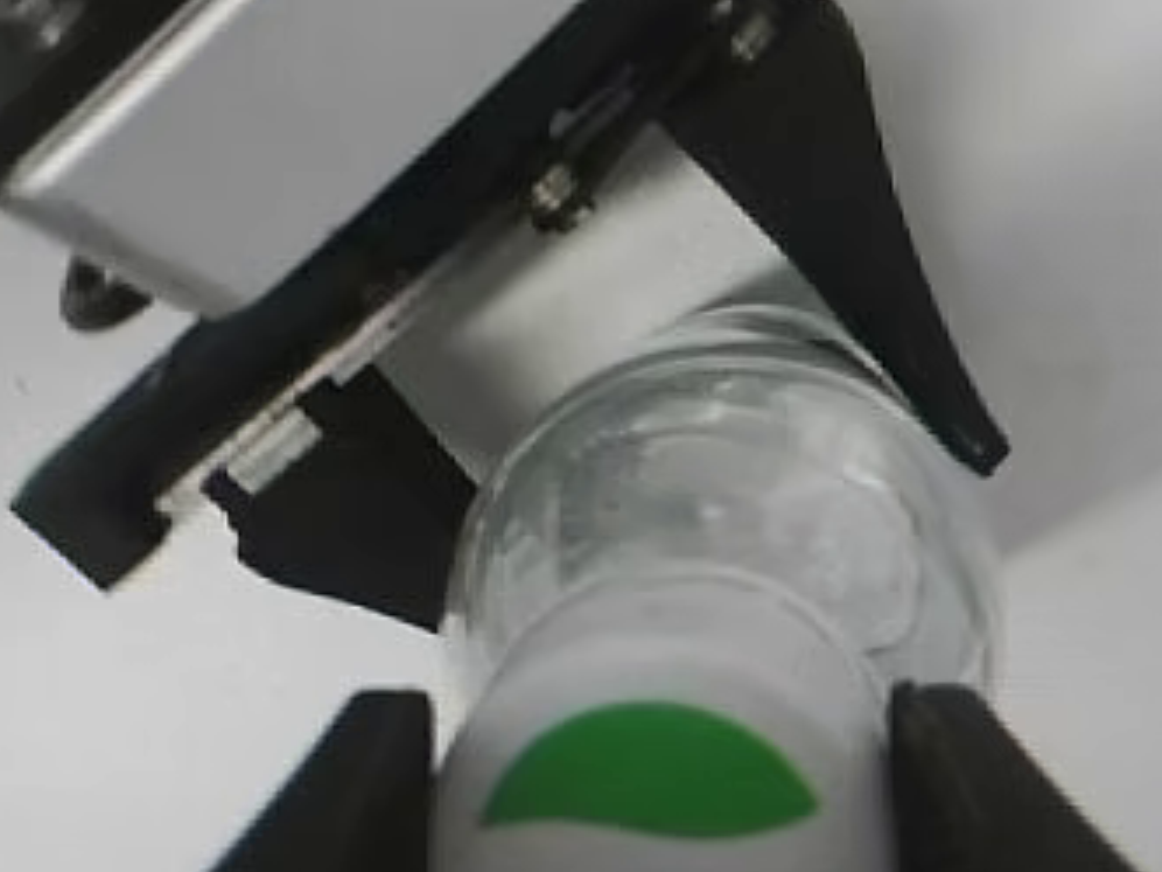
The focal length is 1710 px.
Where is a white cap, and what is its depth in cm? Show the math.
Pixel: (663, 817)
Edge pixels: (435, 835), (890, 835)
Size in the image = 890 - 435 = 455 px
Physical size ~ 2.9 cm
Depth = focal length * physical size / size in the image = 1710 * 2.9 / 455 = 10.9 cm
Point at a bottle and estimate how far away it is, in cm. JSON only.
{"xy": [740, 527], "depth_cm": 15.3}
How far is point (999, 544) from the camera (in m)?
0.282
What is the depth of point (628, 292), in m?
0.282
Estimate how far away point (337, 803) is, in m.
0.099
